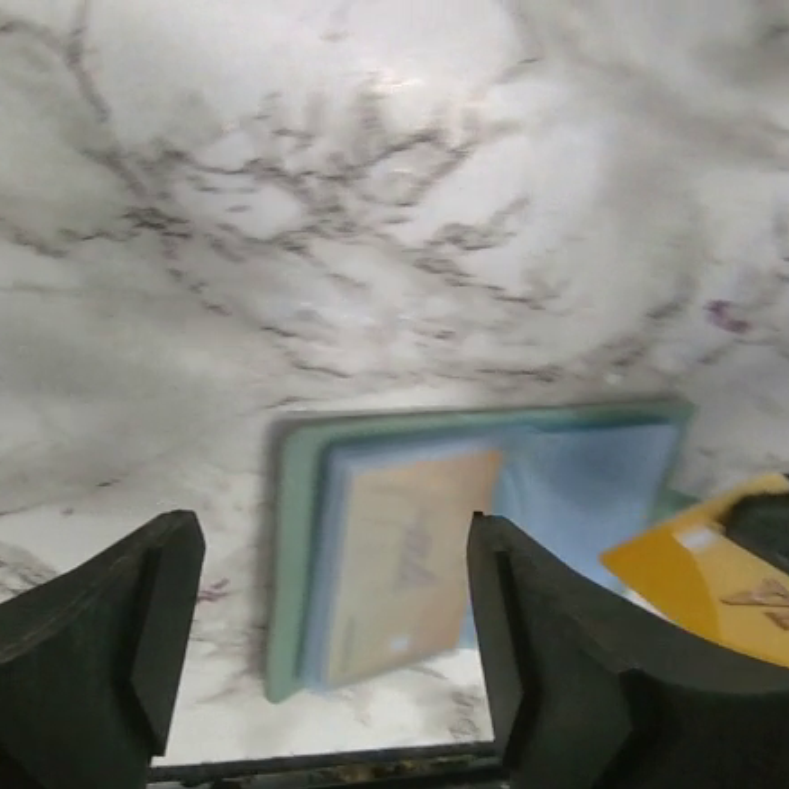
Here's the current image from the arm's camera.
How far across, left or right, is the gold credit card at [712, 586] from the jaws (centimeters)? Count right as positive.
10.2
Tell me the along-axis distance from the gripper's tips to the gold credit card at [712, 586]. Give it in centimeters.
1.1
